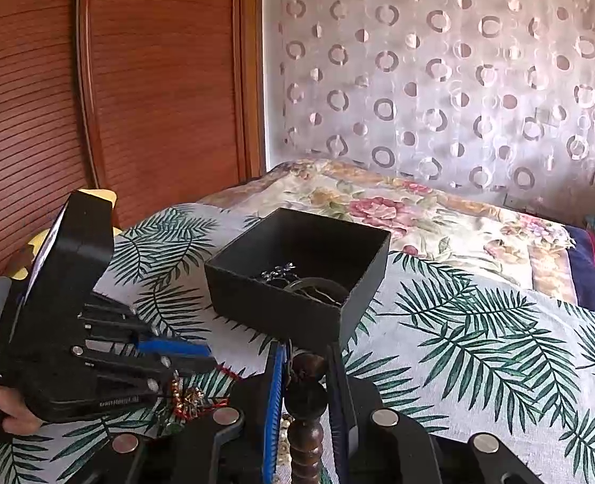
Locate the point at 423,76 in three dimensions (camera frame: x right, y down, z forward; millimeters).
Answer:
(752, -1024, 1717)

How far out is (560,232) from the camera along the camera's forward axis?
101.6 centimetres

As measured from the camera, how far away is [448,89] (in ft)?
5.51

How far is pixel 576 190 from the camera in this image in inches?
57.36

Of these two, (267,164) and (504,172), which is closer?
(504,172)

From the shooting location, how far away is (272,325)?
0.26 m

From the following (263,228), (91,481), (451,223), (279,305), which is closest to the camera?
(91,481)

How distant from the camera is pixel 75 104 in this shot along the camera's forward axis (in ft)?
2.40

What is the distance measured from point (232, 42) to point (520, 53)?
1564 millimetres

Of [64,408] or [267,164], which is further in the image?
[267,164]

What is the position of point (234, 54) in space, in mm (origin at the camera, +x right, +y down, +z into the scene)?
(-264, -792, 1206)

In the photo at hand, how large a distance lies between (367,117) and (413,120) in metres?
0.31

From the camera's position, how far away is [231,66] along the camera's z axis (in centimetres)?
122.9

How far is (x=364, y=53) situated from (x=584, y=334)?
2.05m

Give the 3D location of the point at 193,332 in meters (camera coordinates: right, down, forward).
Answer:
(-0.095, 0.080, 0.279)

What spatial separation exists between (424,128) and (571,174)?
3.268 feet

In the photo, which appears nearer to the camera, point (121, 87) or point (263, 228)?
point (263, 228)

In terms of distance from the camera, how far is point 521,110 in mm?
1489

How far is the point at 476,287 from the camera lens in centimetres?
31.9

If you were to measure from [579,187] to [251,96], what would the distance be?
1942mm

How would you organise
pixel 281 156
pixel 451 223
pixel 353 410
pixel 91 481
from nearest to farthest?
pixel 91 481
pixel 353 410
pixel 451 223
pixel 281 156

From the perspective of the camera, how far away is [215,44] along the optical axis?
1107mm

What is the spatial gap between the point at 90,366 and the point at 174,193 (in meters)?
1.09
